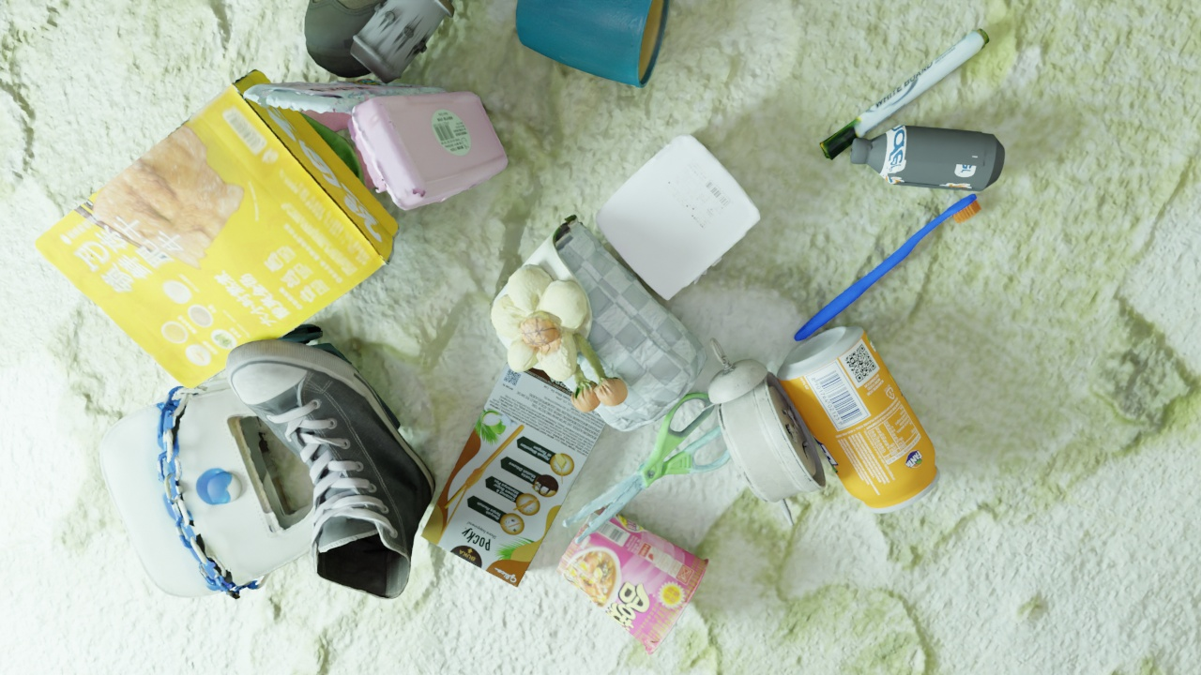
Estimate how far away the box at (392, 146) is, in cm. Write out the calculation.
Edges: (247, 99), (485, 109)
Actual span across the line of sight ≈ 17.7 cm
Apparent span = √((485 - 247)² + (109 - 99)²) = 238 px
Focal length ≈ 860 px
Depth = focal length × actual span / apparent span = 860 × 17.7 / 238 = 64.0 cm
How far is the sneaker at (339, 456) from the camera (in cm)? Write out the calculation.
Edges: (278, 339), (399, 595)
Actual span across the line of sight ≈ 23.2 cm
Apparent span = √((399 - 278)² + (595 - 339)²) = 283 px
Depth = focal length × actual span / apparent span = 860 × 23.2 / 283 = 70.5 cm
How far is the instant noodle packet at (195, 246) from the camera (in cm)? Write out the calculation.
Edges: (116, 325), (335, 152)
Actual span across the line of sight ≈ 21.3 cm
Apparent span = √((335 - 116)² + (325 - 152)²) = 279 px
Depth = focal length × actual span / apparent span = 860 × 21.3 / 279 = 65.7 cm
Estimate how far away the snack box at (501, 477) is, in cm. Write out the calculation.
Edges: (561, 384), (466, 561)
Actual span across the line of sight ≈ 18.1 cm
Apparent span = √((561 - 466)² + (561 - 384)²) = 201 px
Depth = focal length × actual span / apparent span = 860 × 18.1 / 201 = 77.4 cm
